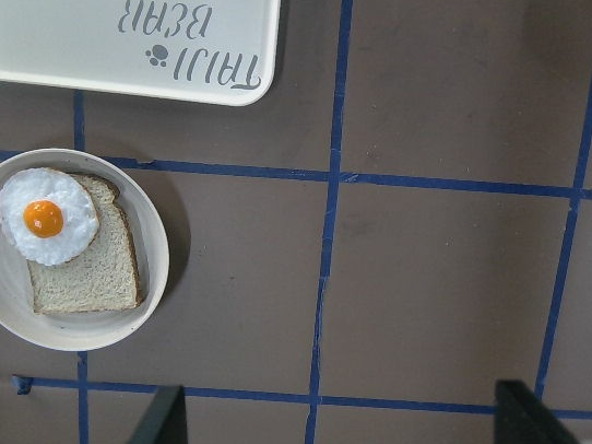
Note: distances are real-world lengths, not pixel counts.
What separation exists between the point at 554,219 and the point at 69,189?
1.527 feet

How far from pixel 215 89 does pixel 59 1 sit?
0.521 ft

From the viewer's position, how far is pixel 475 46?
463 millimetres

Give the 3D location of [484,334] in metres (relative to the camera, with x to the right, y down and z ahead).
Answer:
(0.195, 0.116, 0.527)

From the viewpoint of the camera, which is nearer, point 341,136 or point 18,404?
point 341,136

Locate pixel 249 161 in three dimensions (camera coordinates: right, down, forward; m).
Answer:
(-0.045, -0.058, 0.488)

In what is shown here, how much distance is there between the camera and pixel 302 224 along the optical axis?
1.645ft

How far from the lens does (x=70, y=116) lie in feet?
1.571

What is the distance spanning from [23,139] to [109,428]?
31.4cm

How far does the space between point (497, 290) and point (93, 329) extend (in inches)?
16.12

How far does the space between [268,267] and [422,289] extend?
158mm

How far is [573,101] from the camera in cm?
47.3

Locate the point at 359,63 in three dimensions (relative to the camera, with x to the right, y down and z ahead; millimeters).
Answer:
(59, -146, 467)

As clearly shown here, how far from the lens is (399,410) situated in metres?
0.547

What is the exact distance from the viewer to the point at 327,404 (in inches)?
21.49

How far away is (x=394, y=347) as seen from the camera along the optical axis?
53.1 cm

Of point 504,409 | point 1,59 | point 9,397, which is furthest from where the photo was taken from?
point 9,397

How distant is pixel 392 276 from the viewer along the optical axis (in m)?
0.513

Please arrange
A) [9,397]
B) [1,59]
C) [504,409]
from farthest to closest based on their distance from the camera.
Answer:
[9,397], [1,59], [504,409]

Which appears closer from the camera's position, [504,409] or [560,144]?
[504,409]

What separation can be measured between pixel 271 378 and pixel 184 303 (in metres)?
0.122

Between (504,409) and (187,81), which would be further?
(187,81)

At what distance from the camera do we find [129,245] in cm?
48.6
